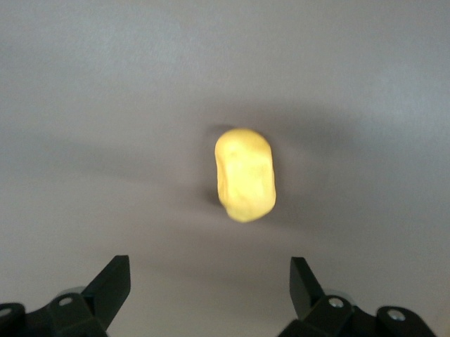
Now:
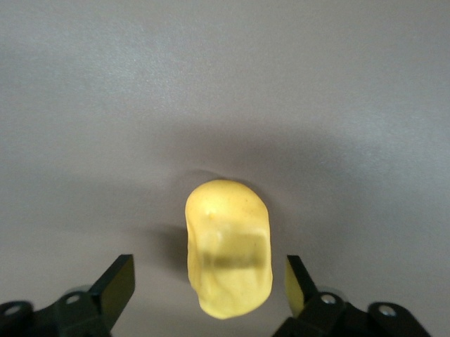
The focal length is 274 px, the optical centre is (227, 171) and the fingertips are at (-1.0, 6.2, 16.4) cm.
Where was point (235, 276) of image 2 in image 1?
[251, 191]
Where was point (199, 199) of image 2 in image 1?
[226, 141]
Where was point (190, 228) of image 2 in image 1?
[219, 161]
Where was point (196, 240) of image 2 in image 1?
[223, 169]
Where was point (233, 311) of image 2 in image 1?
[250, 215]
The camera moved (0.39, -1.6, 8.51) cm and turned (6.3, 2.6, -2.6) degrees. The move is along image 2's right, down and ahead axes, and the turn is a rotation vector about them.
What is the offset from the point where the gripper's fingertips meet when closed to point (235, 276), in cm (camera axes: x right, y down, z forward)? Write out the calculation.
Match in image 1: (251, 191)
Lens distortion: small
Corrected for the turn = (251, 191) rotated by (-6.3, -2.6, 2.6) degrees = (237, 222)
Shift in y = 222 - 276 = -54 px
Pixels from centre = 222 - 171 = 51 px
Depth = (focal length × move down - pixels from centre × move ahead) / shift = (274 × (-1.6) - 51 × 8.51) / (-54) = (-438.4 - 434.01) / (-54) = -872.41 / (-54) = 16.2 cm
Right of the camera = (x - centre x) × depth / focal length = (235 - 227) × 16.2 / 274 = 0.5 cm
Down from the camera = (y - centre y) × depth / focal length = (276 - 171) × 16.2 / 274 = 6.2 cm
From the fingertips = (right, down, depth) - fingertips = (0.5, 6.2, 16.2) - (-1.0, 6.2, 16.4) = (1.5, 0.0, -0.2) cm
Between the fingers? yes
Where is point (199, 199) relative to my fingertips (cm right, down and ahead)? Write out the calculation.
Match in image 1: (226, 141)
Lens distortion: small
Corrected for the turn = (226, 141) rotated by (-6.3, -2.6, 2.6) degrees = (214, 171)
Shift in y = 171 - 199 = -28 px
Pixels from centre = 171 - 171 = 0 px
Depth = (focal length × move down - pixels from centre × move ahead) / shift = (274 × (-1.6) - 0 × 8.51) / (-28) = (-438.4 - 0) / (-28) = -438.4 / (-28) = 15.7 cm
Right of the camera = (x - centre x) × depth / focal length = (199 - 227) × 15.7 / 274 = -1.6 cm
Down from the camera = (y - centre y) × depth / focal length = (199 - 171) × 15.7 / 274 = 1.6 cm
From the fingertips = (right, down, depth) - fingertips = (-1.6, 1.6, 15.7) - (-1.0, 6.2, 16.4) = (-0.6, -4.6, -0.7) cm
Between the fingers? no
